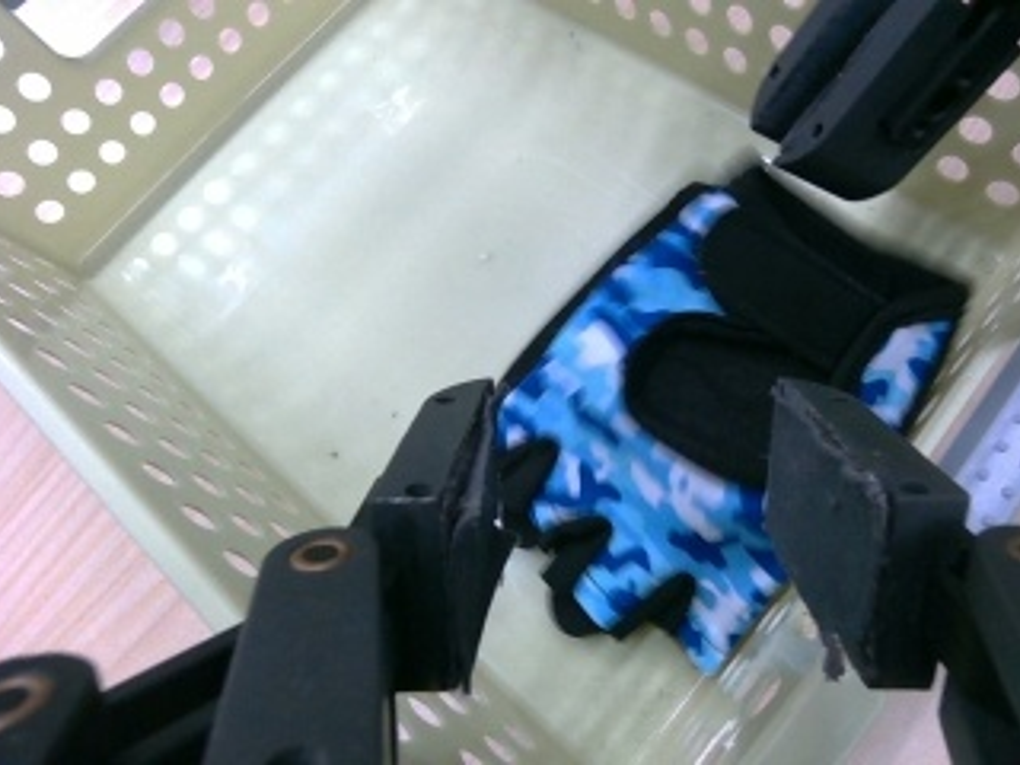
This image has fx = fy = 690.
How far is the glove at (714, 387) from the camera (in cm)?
18.2
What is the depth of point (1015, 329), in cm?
13.6
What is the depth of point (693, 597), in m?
0.170
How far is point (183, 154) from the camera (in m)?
0.266
